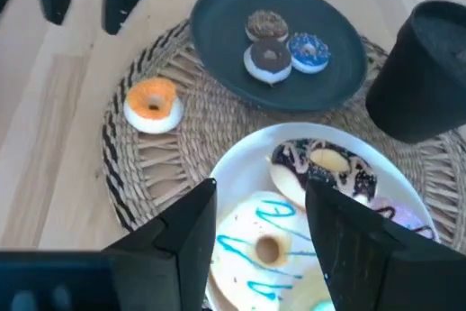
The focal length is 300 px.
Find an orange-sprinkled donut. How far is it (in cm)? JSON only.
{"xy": [152, 105], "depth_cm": 25.2}
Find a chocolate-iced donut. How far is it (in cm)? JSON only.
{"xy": [266, 26], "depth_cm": 32.2}
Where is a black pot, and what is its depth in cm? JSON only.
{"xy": [430, 95], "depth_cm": 24.8}
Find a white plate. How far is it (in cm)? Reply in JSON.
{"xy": [240, 172], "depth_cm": 24.5}
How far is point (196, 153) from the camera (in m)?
0.259
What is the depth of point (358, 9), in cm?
42.7
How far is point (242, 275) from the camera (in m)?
0.184
